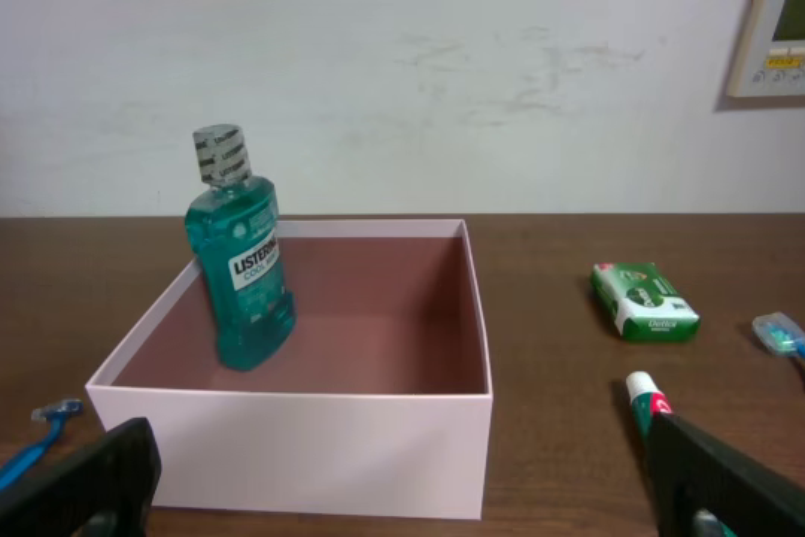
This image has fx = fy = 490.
[request] To grab the toothbrush at column 783, row 336 from the side while staying clear of the teal mouthwash bottle at column 233, row 214, approach from its right or left side, camera's view?
[reply] right
[request] To separate the toothbrush at column 783, row 336 from the teal mouthwash bottle at column 233, row 214 by inserting the gripper between them, on which side of the teal mouthwash bottle at column 233, row 214 does it enter in the image, left or right?
[reply] right
